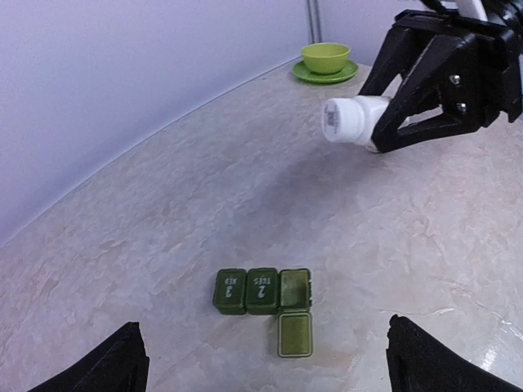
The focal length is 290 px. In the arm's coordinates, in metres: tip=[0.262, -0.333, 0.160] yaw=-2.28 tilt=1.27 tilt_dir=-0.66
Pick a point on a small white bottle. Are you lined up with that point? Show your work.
Small white bottle: at (349, 118)
Spot straight below the gripper: (295, 391)
Error right in the image ≈ 0.052 m
Error up in the image ≈ 0.104 m
Image right, in the arm's axes = (cos(yaw), sin(yaw)) = (cos(-2.28), sin(-2.28)) = (-0.651, -0.759)
Image up, in the arm's axes = (-sin(yaw), cos(yaw)) = (0.759, -0.651)
Move = error right × image right + error up × image up = 0.052 × (-0.651, -0.759) + 0.104 × (0.759, -0.651) = (0.045, -0.107) m
Goal = tip + move = (0.262, -0.333) + (0.045, -0.107) = (0.307, -0.440) m
Distance to move = √(0.045² + (-0.107)²) = 0.116 m
Lined up (within 0.02 m)? 0.116 ≥ 0.02, so no
